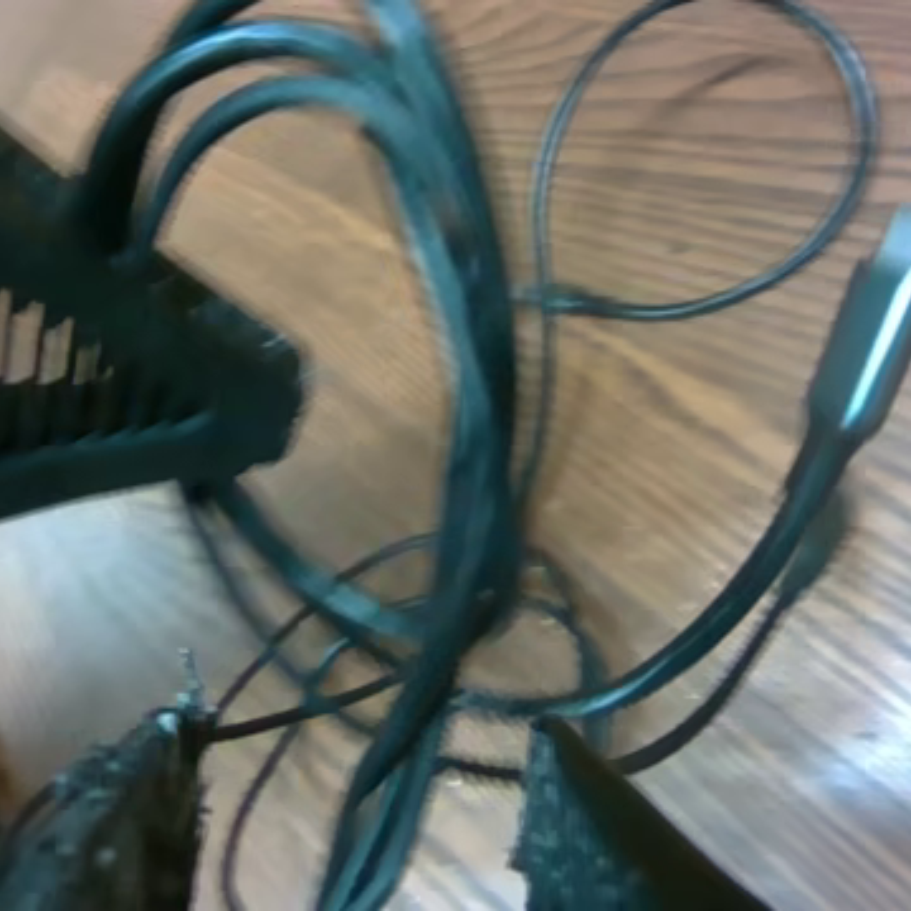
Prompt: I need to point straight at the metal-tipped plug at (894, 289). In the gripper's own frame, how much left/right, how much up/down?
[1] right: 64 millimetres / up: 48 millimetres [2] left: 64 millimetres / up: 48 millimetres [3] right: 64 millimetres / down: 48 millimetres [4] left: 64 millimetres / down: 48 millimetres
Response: [1] right: 64 millimetres / up: 48 millimetres

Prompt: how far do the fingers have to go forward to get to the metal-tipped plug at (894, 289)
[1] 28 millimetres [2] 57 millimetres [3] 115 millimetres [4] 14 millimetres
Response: [1] 28 millimetres

